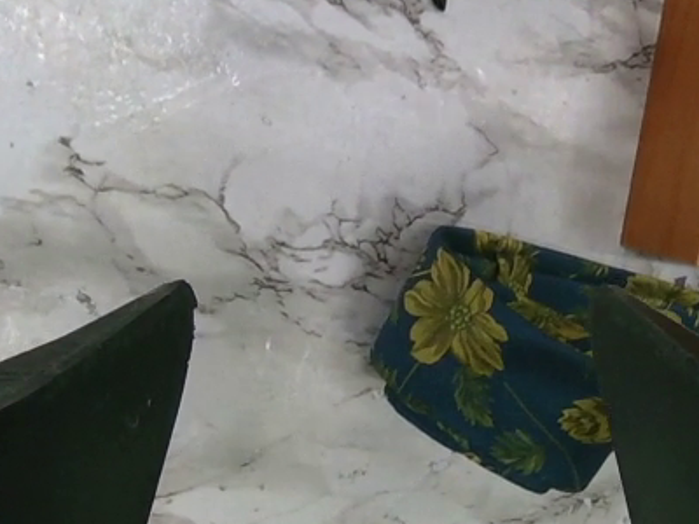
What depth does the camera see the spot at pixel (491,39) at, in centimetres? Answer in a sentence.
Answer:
The range from the camera to the spot at pixel (491,39) is 26.4cm.
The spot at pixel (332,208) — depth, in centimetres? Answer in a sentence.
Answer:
Measured from the camera, the spot at pixel (332,208) is 26.1cm away.
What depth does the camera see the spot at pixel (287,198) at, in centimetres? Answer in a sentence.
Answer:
In this image, the depth of the spot at pixel (287,198) is roughly 25.6cm.
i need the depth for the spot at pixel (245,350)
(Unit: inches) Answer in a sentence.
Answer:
The z-distance from the camera to the spot at pixel (245,350) is 10.4in.
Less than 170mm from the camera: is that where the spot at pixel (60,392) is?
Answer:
yes
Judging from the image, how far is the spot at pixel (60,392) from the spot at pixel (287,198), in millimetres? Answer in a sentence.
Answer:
The direct distance between the spot at pixel (60,392) and the spot at pixel (287,198) works out to 163mm.
